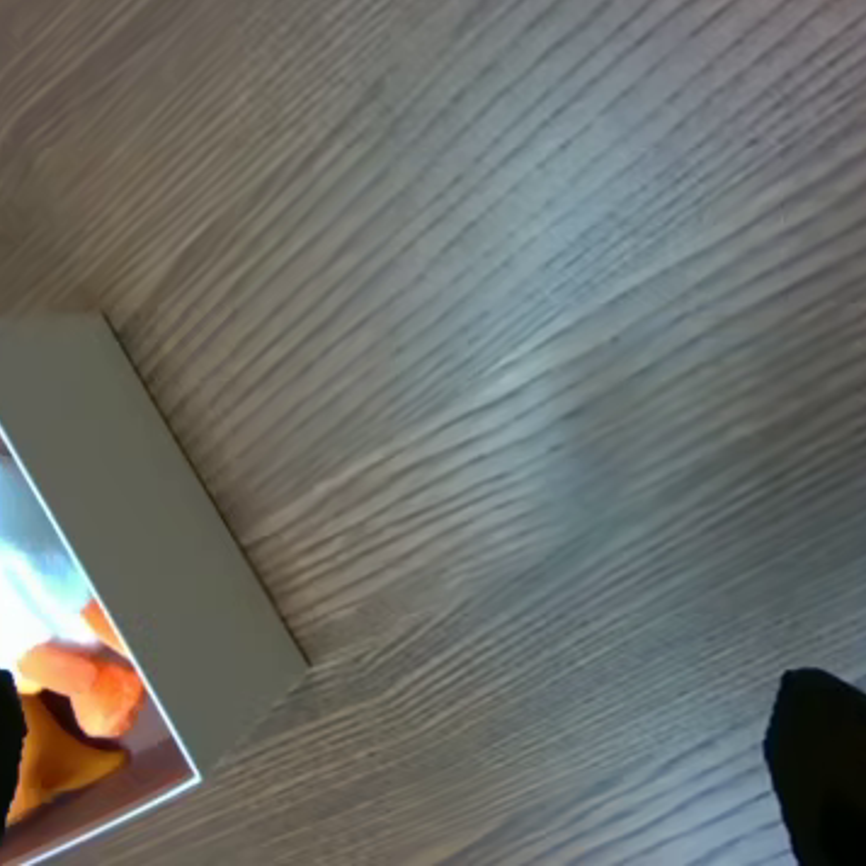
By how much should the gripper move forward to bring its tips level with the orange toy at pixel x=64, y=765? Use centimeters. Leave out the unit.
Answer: 19.2
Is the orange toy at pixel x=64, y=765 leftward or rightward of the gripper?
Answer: left
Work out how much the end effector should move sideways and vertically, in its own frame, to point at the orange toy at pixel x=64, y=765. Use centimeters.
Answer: left 14.9; down 22.2
